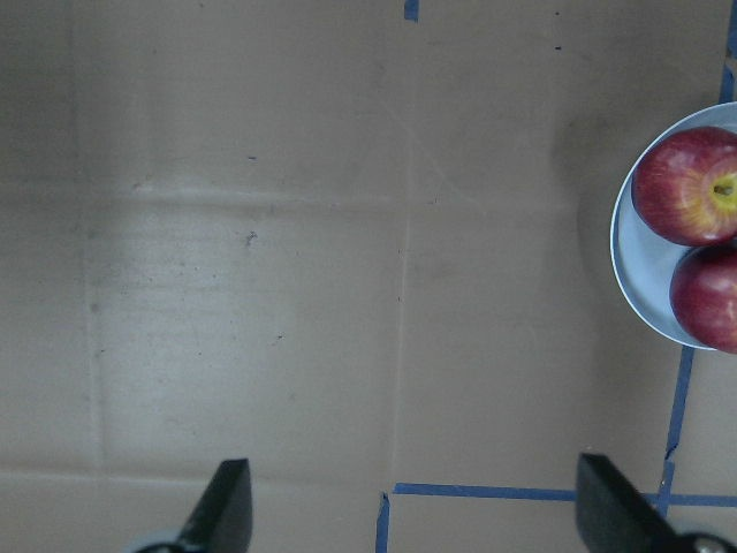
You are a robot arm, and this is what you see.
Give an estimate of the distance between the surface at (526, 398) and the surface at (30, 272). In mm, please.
Around 408 millimeters.
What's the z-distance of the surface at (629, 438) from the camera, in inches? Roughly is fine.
Around 17 inches.
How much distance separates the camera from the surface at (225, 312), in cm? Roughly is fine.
Around 42 centimeters.
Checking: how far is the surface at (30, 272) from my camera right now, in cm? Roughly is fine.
Around 42 centimeters.
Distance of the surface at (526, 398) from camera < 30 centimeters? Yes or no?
No.
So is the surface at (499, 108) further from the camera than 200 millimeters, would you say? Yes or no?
Yes.
